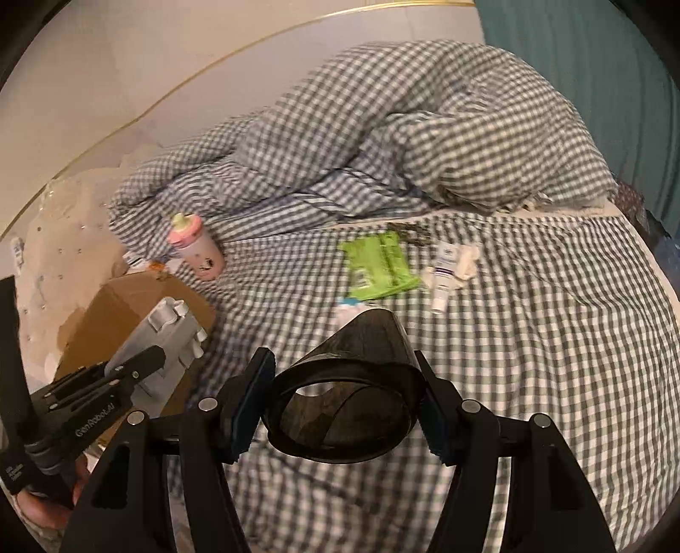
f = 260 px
How much is the distance from the checked bed located at (530, 340) to the pink bottle located at (194, 247)? Report lengths in meters.

0.60

Which is closer: the pink bottle located at (194, 247), the checked bed located at (530, 340)?

checked bed

What's the range from the camera to the dark translucent cup located at (345, 409)? Report lengths in meters.

0.10

Is pixel (492, 100) more than 0.1 meters from where the picture was taken?

Yes.

Give the depth of pixel (485, 231) relative to the camera. Report lengths in meters.

0.37

Next, the distance between the cardboard box located at (114, 306) and the dark translucent cup located at (345, 409). Report lengths in meters.

0.57

The cardboard box located at (114, 306) — depth? Report lengths in meters.

0.41

